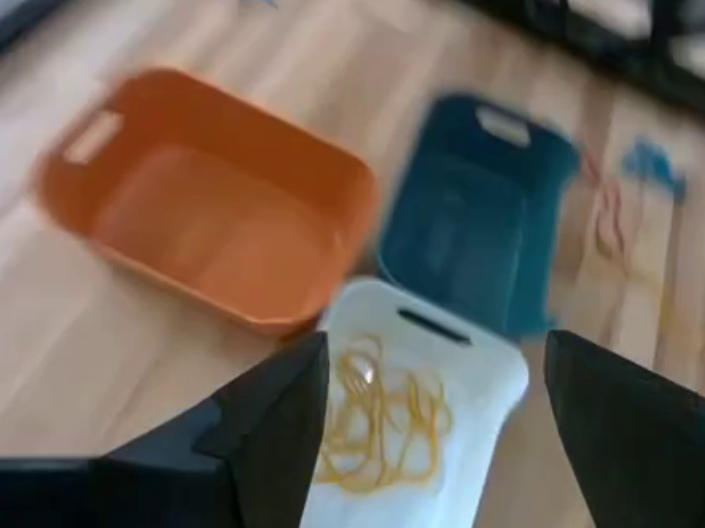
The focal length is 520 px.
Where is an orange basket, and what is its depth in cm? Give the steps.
Position in the image: (207, 196)
Opposite edges: (163, 282), (251, 107)
Size in the image = √((251 − 163)² + (282 − 107)²) = 196 px
True size ≈ 14.8 cm
Distance = focal length × true size ÷ size in the image = 520 × 14.8 ÷ 196 = 39.3 cm
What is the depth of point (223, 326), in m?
0.388
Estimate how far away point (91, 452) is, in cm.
33.1
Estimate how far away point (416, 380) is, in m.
0.402
